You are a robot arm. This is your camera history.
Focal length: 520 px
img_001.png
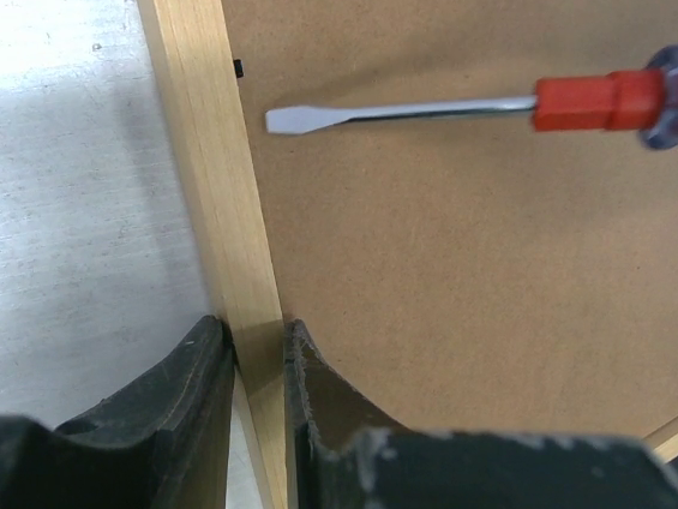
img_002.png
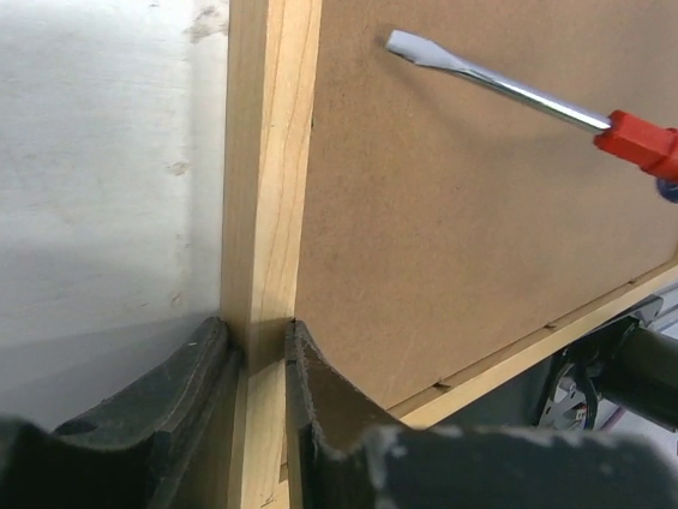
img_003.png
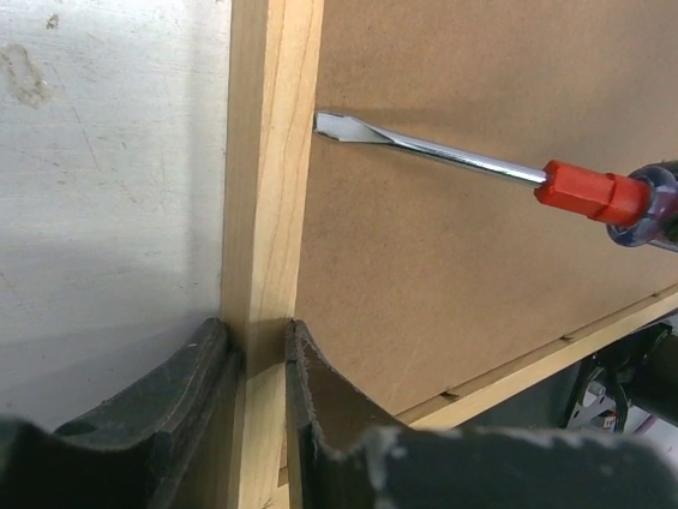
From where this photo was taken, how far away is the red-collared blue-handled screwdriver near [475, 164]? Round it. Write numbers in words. fifteen centimetres
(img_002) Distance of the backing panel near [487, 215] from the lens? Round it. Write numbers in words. twenty-one centimetres
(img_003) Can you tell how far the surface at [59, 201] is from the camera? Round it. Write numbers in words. eleven centimetres
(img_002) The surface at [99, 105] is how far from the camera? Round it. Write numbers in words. ten centimetres
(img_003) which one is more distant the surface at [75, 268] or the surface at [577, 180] the surface at [577, 180]
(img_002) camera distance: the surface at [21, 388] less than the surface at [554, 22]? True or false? true
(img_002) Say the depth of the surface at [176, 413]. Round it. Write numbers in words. eight centimetres
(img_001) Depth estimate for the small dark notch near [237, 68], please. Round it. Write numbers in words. thirteen centimetres
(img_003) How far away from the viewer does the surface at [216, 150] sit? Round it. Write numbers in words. thirteen centimetres
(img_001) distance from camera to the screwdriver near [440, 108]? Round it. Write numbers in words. fifteen centimetres
